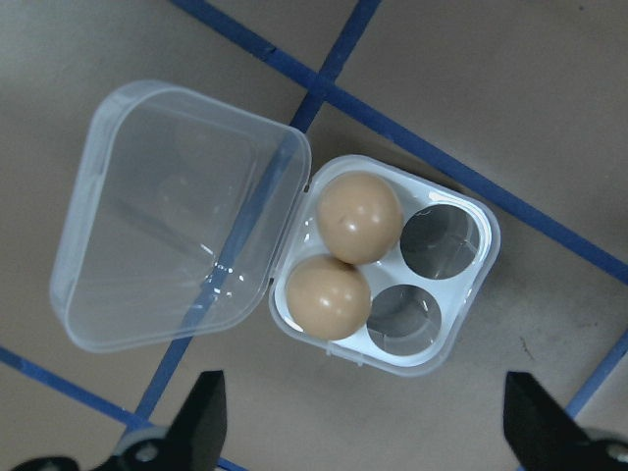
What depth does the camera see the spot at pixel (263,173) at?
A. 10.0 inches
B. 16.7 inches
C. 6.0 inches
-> A.
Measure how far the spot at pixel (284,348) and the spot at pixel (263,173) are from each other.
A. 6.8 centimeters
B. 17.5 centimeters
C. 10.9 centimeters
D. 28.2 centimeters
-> C.
